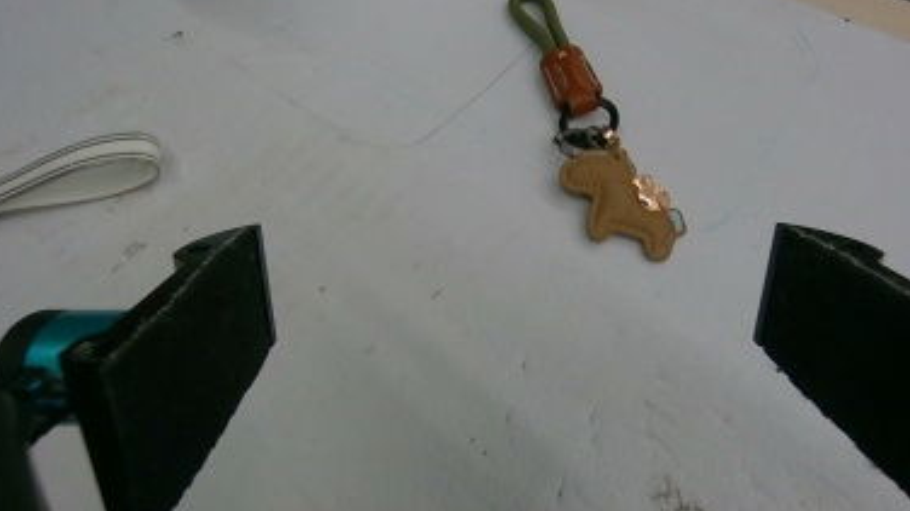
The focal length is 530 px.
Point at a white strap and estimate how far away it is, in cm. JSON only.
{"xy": [105, 165], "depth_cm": 23.3}
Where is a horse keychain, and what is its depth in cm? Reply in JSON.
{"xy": [632, 211], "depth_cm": 21.6}
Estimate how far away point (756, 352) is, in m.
0.190
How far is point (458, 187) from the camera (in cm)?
23.3
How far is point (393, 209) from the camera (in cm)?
22.7
